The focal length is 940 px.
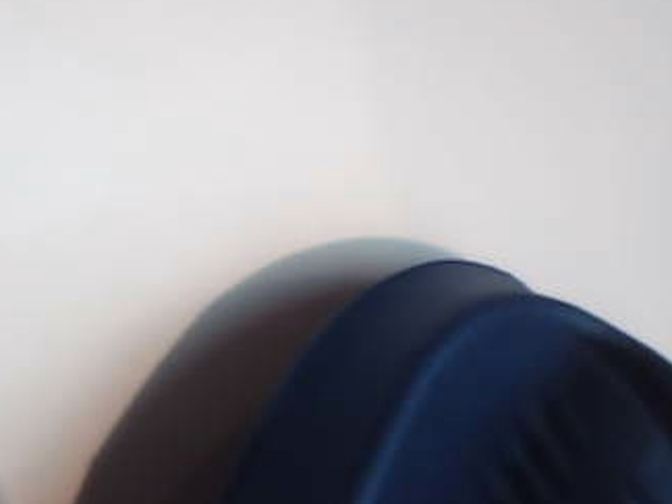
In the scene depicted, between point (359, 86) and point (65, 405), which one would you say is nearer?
point (65, 405)

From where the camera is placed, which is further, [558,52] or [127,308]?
[558,52]

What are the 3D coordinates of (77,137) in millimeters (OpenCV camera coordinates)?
(-29, -13, 107)

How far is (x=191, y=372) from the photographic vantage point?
11.8 centimetres

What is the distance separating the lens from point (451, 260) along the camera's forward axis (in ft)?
0.489

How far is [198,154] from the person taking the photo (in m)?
0.119

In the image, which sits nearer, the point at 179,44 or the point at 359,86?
the point at 179,44

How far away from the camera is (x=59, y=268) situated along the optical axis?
4.13 inches

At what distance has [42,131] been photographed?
0.341 ft

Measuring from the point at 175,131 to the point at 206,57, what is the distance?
0.011 meters

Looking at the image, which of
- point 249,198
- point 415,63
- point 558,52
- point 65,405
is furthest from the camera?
point 558,52

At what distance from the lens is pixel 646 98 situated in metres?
0.210

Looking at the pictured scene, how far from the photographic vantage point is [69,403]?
105 mm

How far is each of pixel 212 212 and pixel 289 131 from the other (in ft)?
0.059

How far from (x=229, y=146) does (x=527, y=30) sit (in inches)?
3.00

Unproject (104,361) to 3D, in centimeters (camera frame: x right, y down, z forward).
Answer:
(-2.7, 1.3, 10.9)

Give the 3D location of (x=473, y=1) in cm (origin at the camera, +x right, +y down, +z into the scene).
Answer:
(2.3, -4.2, 16.3)

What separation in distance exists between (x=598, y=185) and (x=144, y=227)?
4.39 inches

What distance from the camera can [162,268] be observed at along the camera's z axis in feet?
0.378

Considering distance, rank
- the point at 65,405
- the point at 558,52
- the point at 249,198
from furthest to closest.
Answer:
the point at 558,52, the point at 249,198, the point at 65,405

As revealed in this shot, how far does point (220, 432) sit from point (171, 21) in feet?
0.170

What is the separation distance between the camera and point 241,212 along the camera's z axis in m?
0.125

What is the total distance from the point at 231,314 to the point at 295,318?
12 mm
